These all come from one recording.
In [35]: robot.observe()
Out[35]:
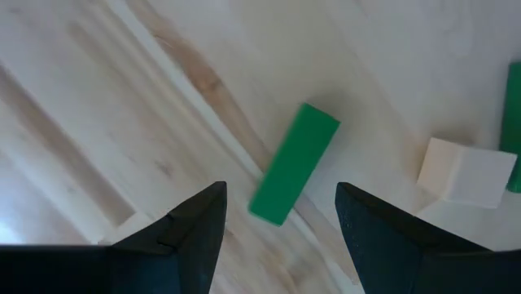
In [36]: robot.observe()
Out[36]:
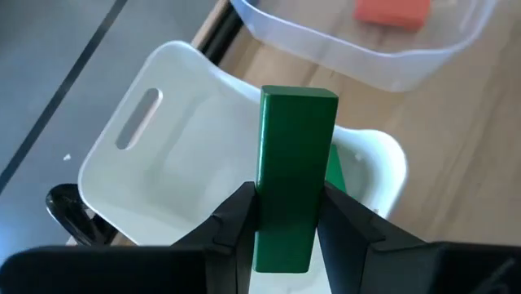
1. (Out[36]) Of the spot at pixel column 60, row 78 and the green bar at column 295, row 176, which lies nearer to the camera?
The green bar at column 295, row 176
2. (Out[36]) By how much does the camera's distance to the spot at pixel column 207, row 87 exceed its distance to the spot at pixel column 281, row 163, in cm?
16.0 centimetres
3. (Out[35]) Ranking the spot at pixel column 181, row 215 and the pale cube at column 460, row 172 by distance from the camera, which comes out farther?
The pale cube at column 460, row 172
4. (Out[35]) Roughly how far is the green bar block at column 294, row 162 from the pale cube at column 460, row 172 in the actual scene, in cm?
9.1 centimetres
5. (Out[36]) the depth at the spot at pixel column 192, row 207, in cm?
24.8 centimetres
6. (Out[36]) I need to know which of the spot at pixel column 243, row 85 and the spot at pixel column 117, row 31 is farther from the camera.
The spot at pixel column 117, row 31
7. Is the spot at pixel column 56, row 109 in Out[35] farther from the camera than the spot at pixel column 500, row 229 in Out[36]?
No
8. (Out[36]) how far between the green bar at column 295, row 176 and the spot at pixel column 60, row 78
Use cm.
179.6 centimetres
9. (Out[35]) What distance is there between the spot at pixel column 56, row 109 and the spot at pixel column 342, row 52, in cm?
18.4 centimetres
